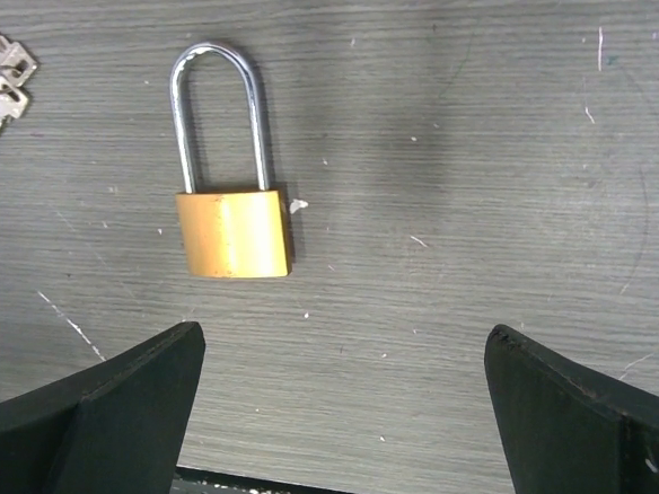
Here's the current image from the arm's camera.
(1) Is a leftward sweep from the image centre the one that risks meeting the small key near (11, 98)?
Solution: yes
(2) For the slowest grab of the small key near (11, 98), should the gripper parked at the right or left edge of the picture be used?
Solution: right
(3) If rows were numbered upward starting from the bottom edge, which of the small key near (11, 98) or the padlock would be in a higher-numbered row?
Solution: the small key
